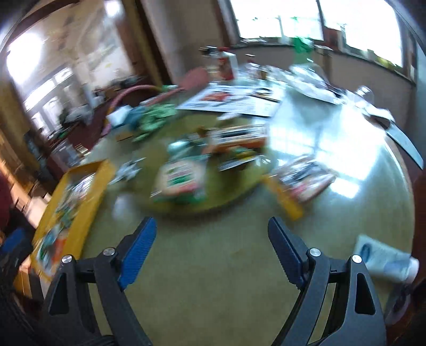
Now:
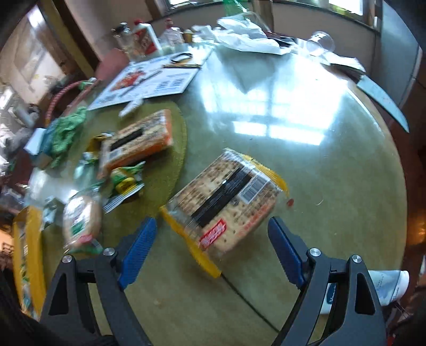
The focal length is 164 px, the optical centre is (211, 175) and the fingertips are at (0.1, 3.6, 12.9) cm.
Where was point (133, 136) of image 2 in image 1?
[238, 133]
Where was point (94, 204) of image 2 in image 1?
[202, 166]
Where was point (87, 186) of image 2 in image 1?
[185, 157]
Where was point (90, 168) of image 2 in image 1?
[190, 146]
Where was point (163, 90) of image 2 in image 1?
[253, 111]
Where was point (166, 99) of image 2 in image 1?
[254, 118]
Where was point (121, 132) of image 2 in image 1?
[226, 129]
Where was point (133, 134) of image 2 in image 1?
[239, 132]
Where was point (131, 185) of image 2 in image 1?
[250, 155]
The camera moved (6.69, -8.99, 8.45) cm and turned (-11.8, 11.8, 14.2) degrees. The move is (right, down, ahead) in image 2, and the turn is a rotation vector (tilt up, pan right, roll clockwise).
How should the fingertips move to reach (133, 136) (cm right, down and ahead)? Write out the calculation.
Match in image 1: (238, 133)
Lens distortion: too large to triangulate
Estimated depth: about 19.0 cm
Right of the camera: about -10.1 cm
Down from the camera: about -5.0 cm
From the fingertips = (right, down, depth) - fingertips = (-10.1, -5.0, 19.0) - (0.1, 3.6, 12.9) = (-10.2, -8.6, 6.1) cm
Between the fingers? no
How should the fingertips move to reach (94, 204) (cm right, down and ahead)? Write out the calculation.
Match in image 1: (202, 166)
Lens distortion: too large to triangulate
Estimated depth: about 16.4 cm
Right of the camera: about -14.5 cm
Down from the camera: about 3.5 cm
From the fingertips = (right, down, depth) - fingertips = (-14.5, 3.5, 16.4) - (0.1, 3.6, 12.9) = (-14.6, -0.1, 3.5) cm
Between the fingers? no
